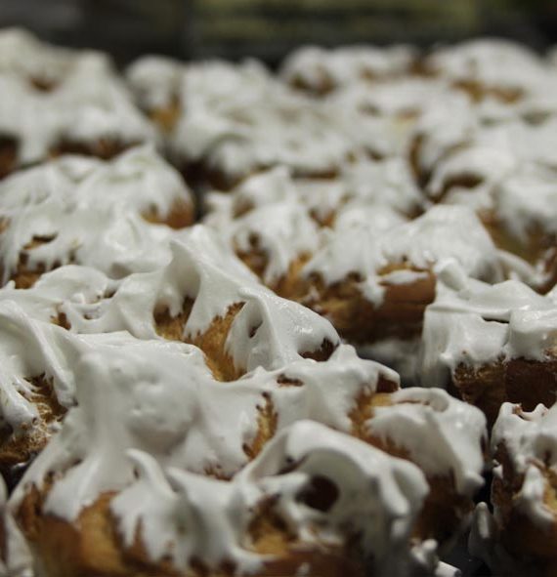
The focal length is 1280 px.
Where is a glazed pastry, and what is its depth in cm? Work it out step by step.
Pixel: (242, 438)
Endpoints: (47, 446), (481, 423)
Size in the image = √((481 - 47)² + (446 - 423)²) = 435 px
Physical size ≈ 9.5 cm
Depth = focal length × physical size / size in the image = 1280 × 9.5 / 435 = 28.0 cm
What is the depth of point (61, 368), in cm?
30.8
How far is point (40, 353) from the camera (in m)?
0.311
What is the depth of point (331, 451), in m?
0.260
